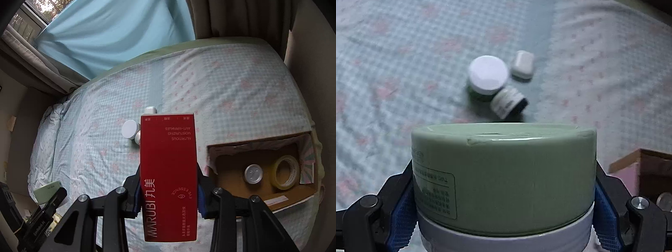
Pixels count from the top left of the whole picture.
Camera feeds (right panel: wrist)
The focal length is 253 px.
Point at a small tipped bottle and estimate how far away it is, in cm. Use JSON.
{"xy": [507, 102], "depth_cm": 41.6}
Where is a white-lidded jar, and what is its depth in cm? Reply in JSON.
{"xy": [488, 75], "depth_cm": 43.0}
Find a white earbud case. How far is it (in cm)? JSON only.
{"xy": [523, 65], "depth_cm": 49.4}
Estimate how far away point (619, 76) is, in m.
0.54
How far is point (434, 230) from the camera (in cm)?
6.6
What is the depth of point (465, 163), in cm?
6.1
